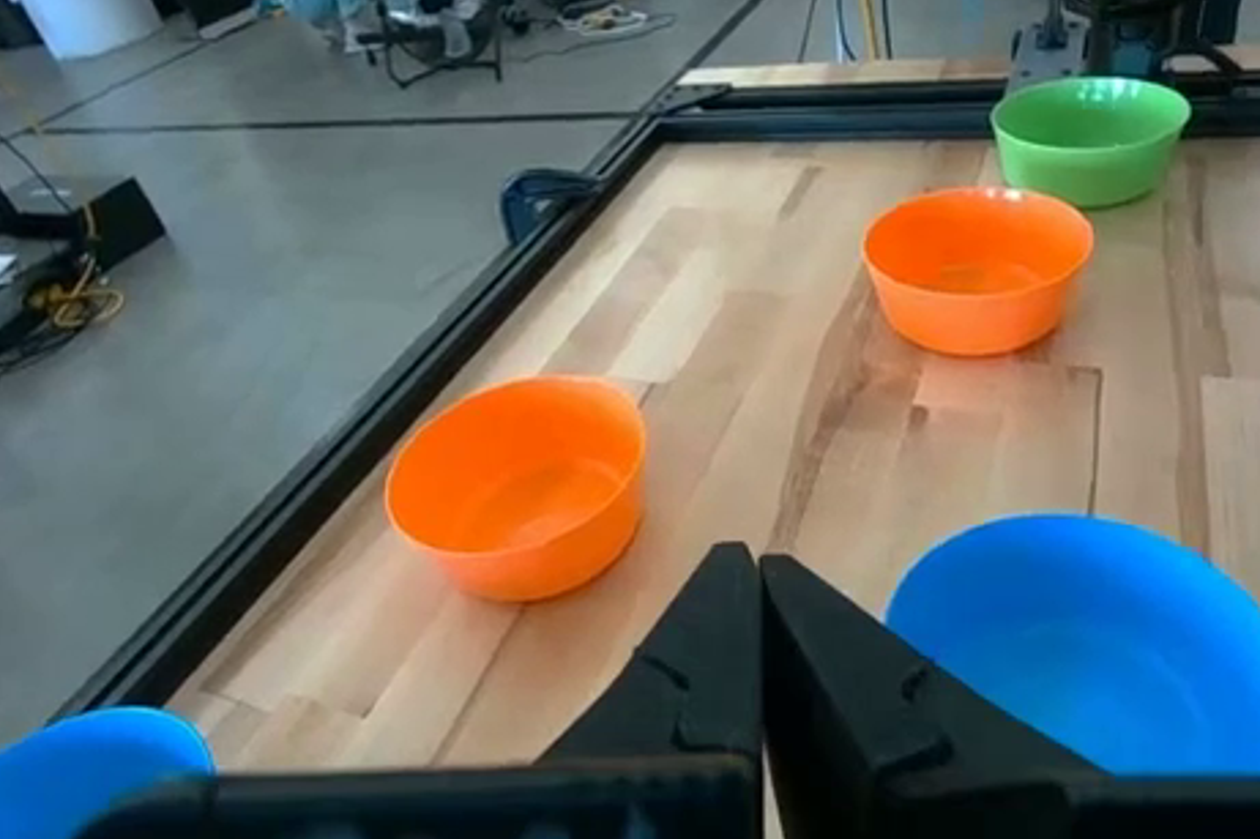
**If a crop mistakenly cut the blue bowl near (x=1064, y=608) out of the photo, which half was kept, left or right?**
Left

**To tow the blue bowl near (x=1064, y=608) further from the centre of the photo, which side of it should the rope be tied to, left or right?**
Right

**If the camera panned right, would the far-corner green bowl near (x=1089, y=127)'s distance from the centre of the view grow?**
No

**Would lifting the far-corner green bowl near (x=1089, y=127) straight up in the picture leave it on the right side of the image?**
Yes

